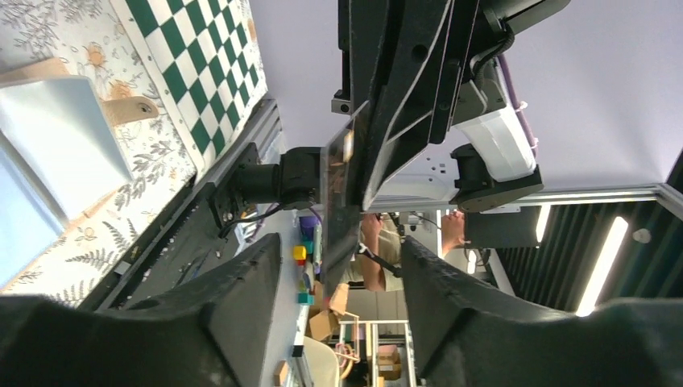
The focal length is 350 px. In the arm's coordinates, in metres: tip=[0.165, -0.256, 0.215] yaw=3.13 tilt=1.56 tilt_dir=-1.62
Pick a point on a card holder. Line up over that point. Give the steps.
Card holder: at (56, 138)
Spot straight below the gripper: (338, 240)
Offset right in the picture: about 0.004 m
Offset up in the picture: about 0.096 m
Picture right, in the arm's axes = (cos(yaw), sin(yaw)) = (cos(3.13), sin(3.13)) = (-1.000, 0.012)
Picture up, in the arm's axes = (-sin(yaw), cos(yaw)) = (-0.012, -1.000)
Move = offset right * picture right + offset up * picture up = 0.004 * (-1.000, 0.012) + 0.096 * (-0.012, -1.000) = (-0.005, -0.096) m
Target = tip + move = (0.165, -0.256) + (-0.005, -0.096) = (0.160, -0.352) m
Distance to move = sqrt((-0.005)^2 + (-0.096)^2) = 0.096 m
Lined up before moving (within 0.02 m)? 0.096 >= 0.02, so no
